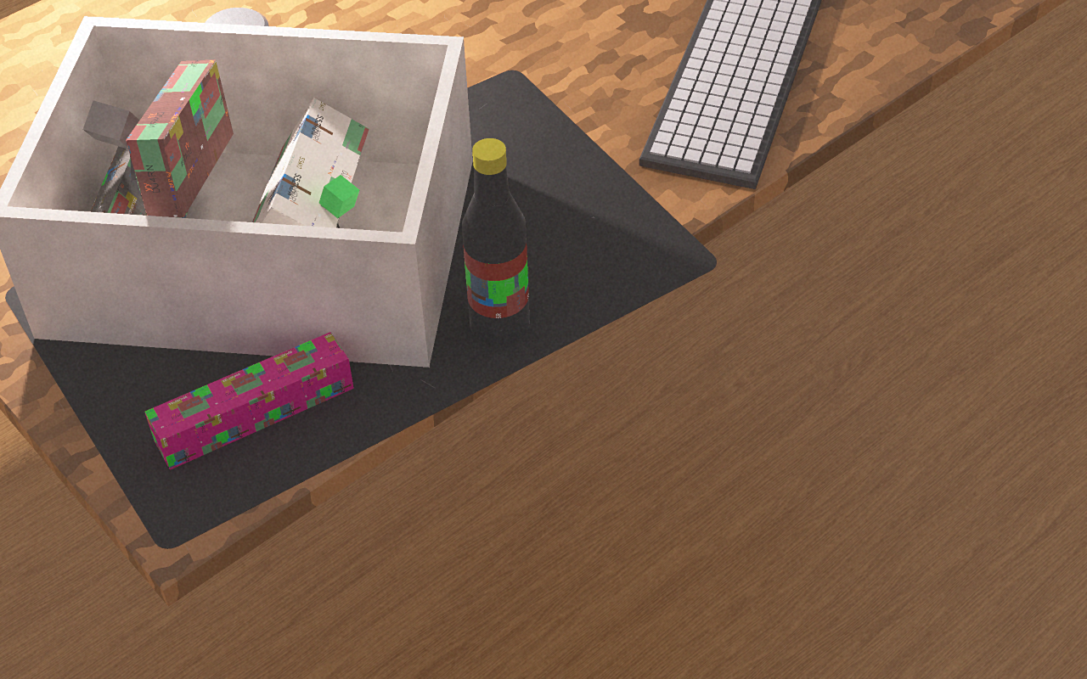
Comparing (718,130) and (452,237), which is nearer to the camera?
(452,237)

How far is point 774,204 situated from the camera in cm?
293.2

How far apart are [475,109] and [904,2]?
545mm

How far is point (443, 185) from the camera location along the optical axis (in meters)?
1.60

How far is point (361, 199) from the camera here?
1.75m

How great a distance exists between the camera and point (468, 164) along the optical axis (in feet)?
5.77

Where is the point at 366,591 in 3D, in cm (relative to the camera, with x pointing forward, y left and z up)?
(240.3, 26.1, -37.2)

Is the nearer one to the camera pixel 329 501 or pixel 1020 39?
pixel 329 501

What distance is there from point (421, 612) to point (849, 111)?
39.35 inches

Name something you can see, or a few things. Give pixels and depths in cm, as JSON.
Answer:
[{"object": "cube", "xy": [339, 196], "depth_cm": 155.8}, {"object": "bottle", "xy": [495, 251], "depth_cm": 151.0}]

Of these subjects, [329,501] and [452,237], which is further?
[329,501]

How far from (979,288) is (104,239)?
1718 mm

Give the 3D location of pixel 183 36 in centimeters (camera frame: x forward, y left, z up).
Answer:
(168.5, 37.2, 31.4)

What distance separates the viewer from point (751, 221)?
114.32 inches

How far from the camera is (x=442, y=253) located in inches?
64.05

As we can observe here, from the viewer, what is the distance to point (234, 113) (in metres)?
1.76

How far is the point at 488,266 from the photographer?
1525 mm

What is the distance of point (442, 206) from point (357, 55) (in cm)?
19.9
